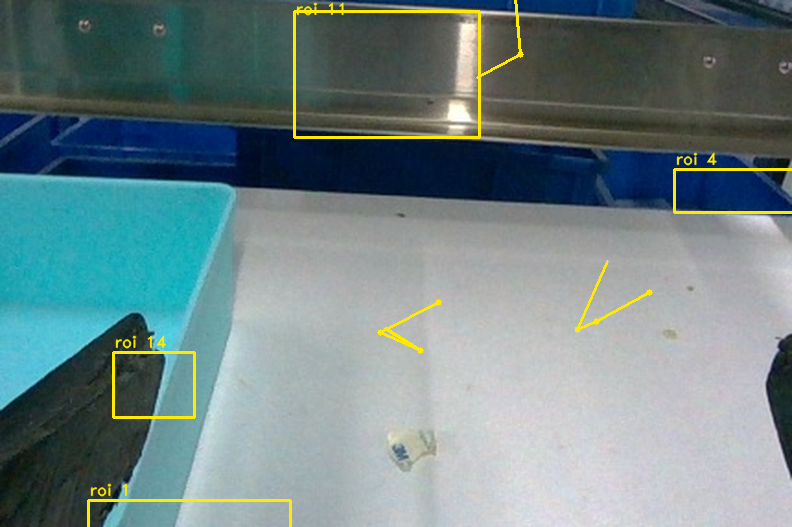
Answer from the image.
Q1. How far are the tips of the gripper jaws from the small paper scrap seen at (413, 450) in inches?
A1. ~13.0 in.

